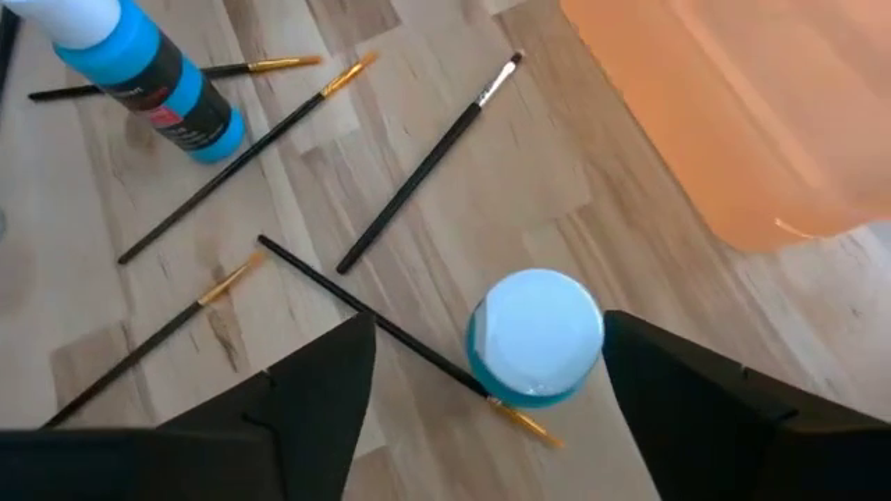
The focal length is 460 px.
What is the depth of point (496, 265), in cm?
20.0
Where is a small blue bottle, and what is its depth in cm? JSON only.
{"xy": [109, 42], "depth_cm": 16.0}
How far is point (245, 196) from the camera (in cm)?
22.2
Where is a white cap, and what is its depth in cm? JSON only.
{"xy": [85, 29], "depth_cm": 15.3}
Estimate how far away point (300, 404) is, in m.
0.07
